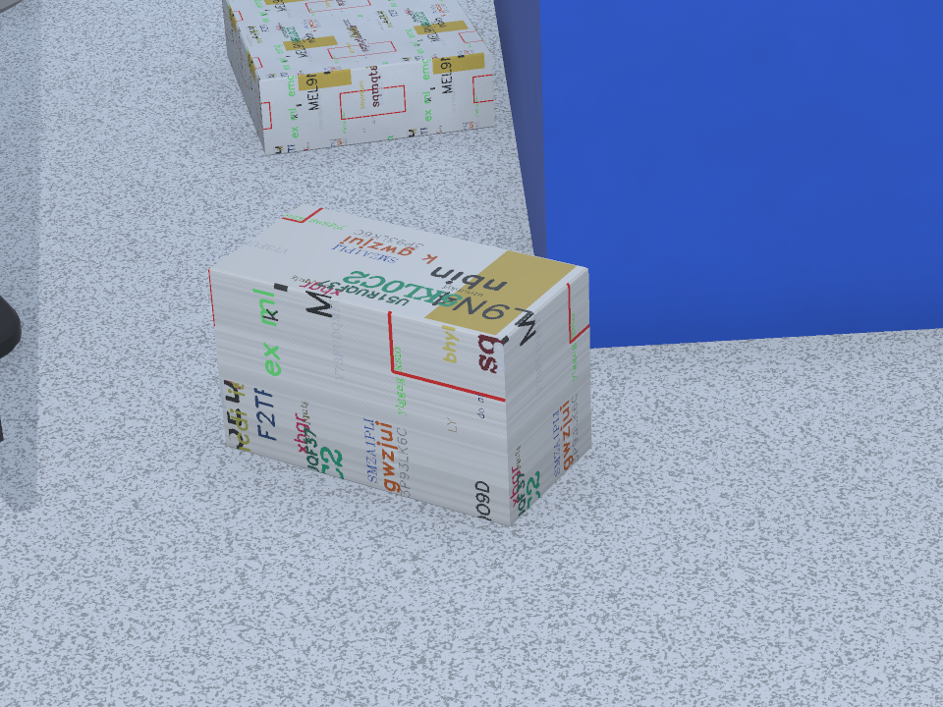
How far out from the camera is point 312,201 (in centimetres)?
112.4

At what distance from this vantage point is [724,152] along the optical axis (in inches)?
37.51

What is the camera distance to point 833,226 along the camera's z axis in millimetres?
970

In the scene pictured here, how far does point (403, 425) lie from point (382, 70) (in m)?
0.323

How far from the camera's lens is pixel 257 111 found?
1175 mm

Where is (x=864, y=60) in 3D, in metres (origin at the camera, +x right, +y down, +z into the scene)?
(0.150, -0.112, 0.937)

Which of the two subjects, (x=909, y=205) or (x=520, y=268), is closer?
(x=520, y=268)

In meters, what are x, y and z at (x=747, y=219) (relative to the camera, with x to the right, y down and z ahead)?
(0.108, -0.053, 0.967)

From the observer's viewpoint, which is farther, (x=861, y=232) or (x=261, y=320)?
(x=861, y=232)

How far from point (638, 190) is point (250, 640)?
251 mm

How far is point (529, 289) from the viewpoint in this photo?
873 millimetres

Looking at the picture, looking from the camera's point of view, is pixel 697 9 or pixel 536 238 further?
pixel 536 238

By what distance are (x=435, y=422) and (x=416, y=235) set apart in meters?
0.080

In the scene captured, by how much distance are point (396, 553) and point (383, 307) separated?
8.6 centimetres

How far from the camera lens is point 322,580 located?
853 mm

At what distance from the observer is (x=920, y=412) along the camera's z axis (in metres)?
0.937

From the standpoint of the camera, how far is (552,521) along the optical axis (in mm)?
880
